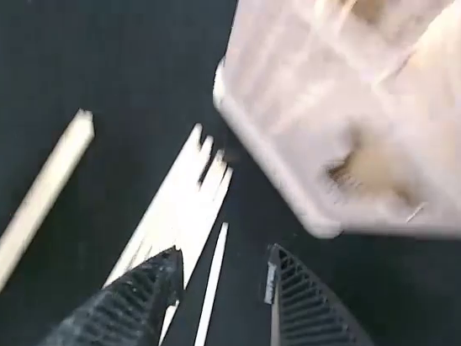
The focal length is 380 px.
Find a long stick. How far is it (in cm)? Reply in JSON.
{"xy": [76, 136], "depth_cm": 27.0}
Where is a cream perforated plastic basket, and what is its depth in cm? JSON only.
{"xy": [352, 103], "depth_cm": 15.6}
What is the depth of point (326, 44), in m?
0.146
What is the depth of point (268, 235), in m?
0.278
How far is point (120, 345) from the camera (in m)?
0.087
